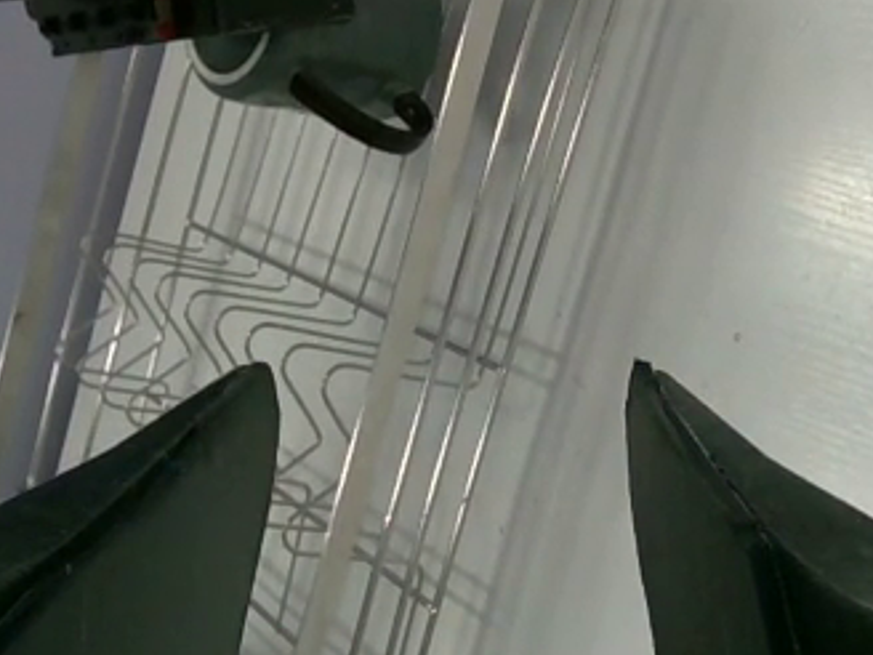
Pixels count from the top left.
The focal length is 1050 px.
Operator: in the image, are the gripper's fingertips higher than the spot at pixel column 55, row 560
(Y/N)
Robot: Y.
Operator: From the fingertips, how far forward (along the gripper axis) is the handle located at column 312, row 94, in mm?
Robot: Around 258 mm.
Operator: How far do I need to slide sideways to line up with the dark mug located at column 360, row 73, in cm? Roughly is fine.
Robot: Left by 5 cm.
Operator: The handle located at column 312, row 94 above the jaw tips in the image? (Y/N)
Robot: Y.
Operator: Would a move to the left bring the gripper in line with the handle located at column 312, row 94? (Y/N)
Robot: Y.
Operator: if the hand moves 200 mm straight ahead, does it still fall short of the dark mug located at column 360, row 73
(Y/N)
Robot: Y.
